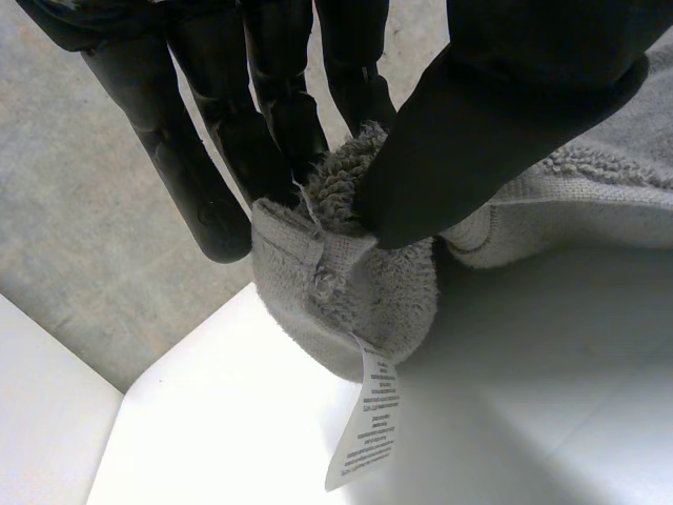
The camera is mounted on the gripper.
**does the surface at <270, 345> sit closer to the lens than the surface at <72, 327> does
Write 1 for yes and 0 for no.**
1

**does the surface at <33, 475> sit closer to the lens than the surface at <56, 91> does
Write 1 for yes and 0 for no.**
1

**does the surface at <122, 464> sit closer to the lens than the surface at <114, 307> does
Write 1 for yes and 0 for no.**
1

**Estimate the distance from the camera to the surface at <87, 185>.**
The surface at <87, 185> sits about 58.0 centimeters away.

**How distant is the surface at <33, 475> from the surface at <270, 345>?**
About 26.3 centimeters apart.

